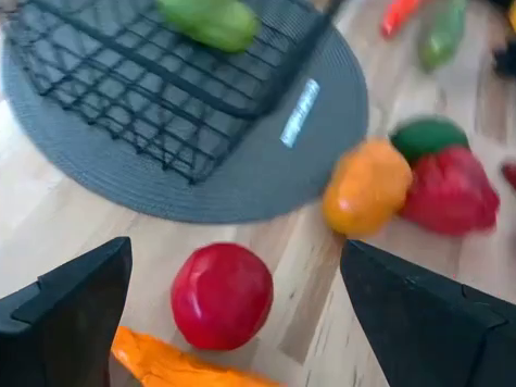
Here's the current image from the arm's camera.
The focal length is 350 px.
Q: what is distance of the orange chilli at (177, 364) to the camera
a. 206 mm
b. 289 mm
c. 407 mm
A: a
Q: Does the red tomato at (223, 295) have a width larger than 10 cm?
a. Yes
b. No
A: b
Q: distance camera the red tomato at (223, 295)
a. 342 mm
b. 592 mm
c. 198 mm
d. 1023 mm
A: c
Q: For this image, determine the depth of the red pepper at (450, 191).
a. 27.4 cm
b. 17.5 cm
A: a
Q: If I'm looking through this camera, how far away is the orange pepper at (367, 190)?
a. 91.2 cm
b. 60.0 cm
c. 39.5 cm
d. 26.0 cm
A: d
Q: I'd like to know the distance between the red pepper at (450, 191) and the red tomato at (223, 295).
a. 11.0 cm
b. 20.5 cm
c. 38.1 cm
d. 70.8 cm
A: b
